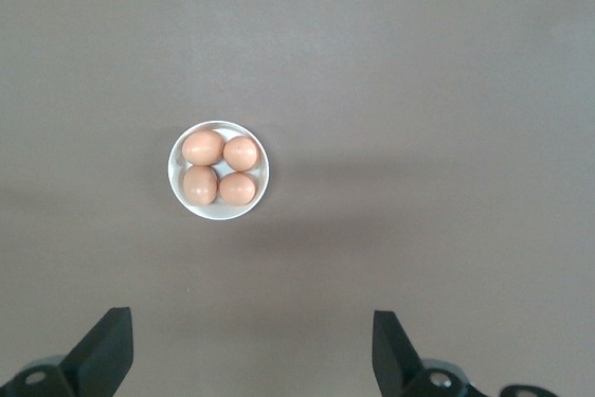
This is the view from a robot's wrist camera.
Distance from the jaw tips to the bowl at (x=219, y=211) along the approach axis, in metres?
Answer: 0.335m
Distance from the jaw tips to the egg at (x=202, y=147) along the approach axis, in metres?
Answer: 0.319m
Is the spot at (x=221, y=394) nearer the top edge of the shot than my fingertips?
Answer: no
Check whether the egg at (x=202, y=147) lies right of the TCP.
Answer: no
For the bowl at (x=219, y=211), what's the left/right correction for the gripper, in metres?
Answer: 0.065m left
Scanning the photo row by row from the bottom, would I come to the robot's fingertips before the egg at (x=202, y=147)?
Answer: yes
